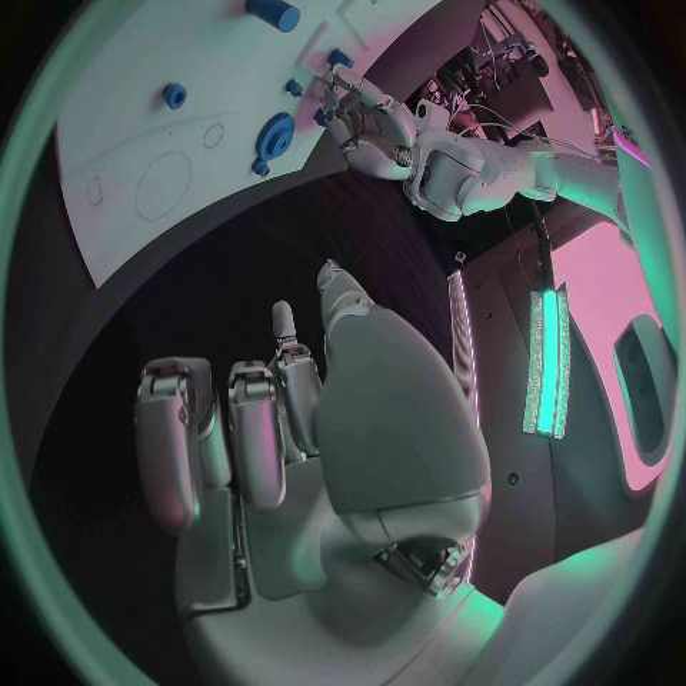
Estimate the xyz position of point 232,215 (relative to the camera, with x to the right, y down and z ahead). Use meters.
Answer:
(-0.187, -0.181, 0.283)

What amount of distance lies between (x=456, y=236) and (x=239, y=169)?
3.044m

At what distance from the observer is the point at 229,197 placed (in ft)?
0.796

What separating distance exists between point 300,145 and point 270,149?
0.353ft

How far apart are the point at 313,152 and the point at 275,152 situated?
0.651 feet

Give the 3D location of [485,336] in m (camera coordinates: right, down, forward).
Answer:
(1.425, -0.046, 1.547)

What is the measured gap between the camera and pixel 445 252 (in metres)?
2.499

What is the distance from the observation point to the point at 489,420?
3.642ft

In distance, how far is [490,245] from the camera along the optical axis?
2.197m

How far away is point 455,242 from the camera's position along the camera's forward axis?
2.395 metres

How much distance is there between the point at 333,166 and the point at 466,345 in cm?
179.3

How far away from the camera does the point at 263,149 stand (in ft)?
0.628

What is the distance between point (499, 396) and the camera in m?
1.140

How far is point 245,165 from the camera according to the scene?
20.0cm

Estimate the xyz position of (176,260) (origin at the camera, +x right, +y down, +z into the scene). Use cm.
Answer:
(-24.4, -9.9, 22.0)

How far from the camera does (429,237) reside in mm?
2478

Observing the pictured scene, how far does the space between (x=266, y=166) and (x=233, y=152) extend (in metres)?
0.064
